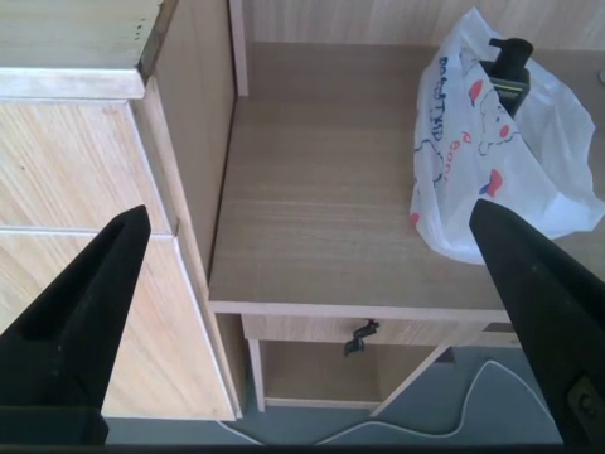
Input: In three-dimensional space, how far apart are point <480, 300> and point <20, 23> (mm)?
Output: The actual distance between point <480, 300> and point <20, 23> is close to 443 mm.
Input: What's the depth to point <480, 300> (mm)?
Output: The distance from the camera to point <480, 300> is 433 mm.
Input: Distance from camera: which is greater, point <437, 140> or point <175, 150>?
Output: Of the two, point <437, 140> and point <175, 150>, the farther is point <437, 140>.
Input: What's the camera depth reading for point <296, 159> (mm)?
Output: The picture puts point <296, 159> at a depth of 530 mm.
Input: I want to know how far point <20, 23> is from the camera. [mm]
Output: The scene depth at point <20, 23> is 223 mm.
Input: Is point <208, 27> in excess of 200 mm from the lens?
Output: Yes.
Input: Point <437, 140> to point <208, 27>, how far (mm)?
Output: distance from point <437, 140> to point <208, 27> is roughly 264 mm
